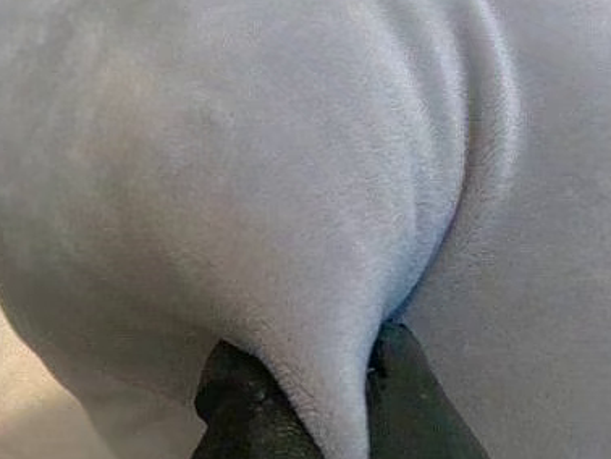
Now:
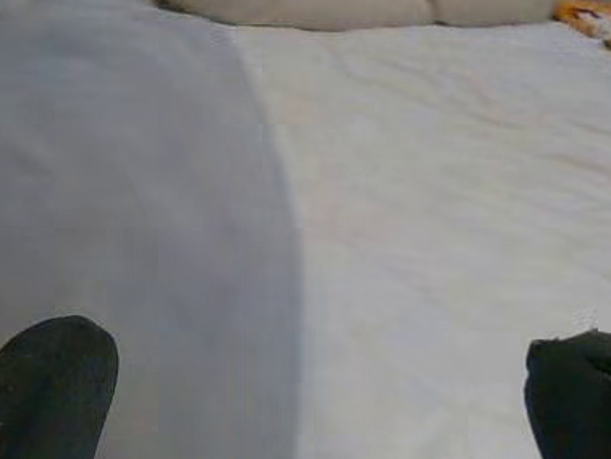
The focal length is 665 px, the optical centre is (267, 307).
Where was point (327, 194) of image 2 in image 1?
hidden
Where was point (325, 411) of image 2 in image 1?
hidden
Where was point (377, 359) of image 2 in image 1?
hidden
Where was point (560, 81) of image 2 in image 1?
hidden
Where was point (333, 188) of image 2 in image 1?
hidden
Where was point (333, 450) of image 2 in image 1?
out of view
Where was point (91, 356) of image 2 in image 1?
on the gripper
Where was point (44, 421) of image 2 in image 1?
on the gripper
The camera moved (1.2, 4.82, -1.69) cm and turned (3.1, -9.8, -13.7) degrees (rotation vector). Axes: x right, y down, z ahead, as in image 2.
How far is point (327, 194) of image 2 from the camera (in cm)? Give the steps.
Same point in image 1: hidden, so can't triangulate
Depth by eye ≈ 61.5 cm
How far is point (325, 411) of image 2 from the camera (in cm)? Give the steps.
Same point in image 1: hidden, so can't triangulate
Depth by eye ≈ 38.2 cm
